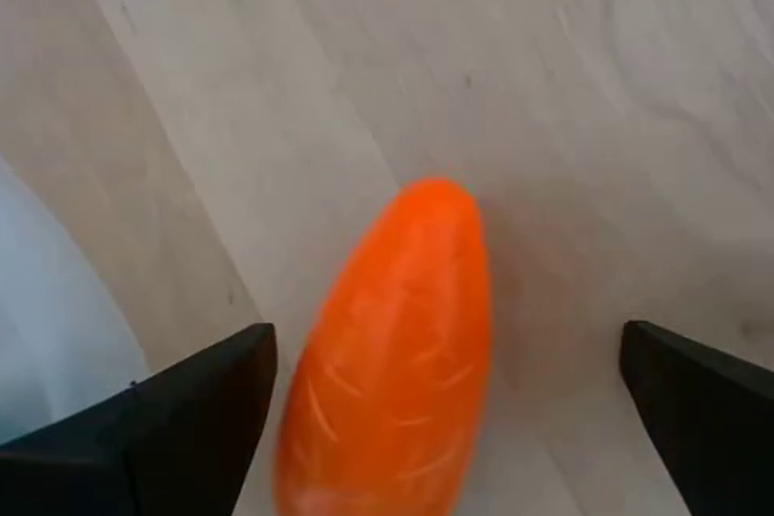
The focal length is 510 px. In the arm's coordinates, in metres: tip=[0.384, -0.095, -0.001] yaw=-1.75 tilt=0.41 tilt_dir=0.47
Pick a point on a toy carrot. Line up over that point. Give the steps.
Toy carrot: at (388, 382)
Where the gripper would land: (449, 342)
Gap right in the image ≈ -0.007 m
Gap up in the image ≈ -0.003 m
Image right, in the arm's axes = (cos(yaw), sin(yaw)) = (cos(-1.75), sin(-1.75)) = (-0.178, -0.984)
Image up, in the arm's axes = (-sin(yaw), cos(yaw)) = (0.984, -0.178)
Move = gap right * image right + gap up * image up = -0.007 * (-0.178, -0.984) + (-0.003) * (0.984, -0.178) = (-0.002, 0.007) m
Goal = tip + move = (0.384, -0.095) + (-0.002, 0.007) = (0.382, -0.088) m
Distance to move = sqrt((-0.002)^2 + 0.007^2) = 0.007 m
Lined up already (within 0.02 m)? 0.007 < 0.02, so yes
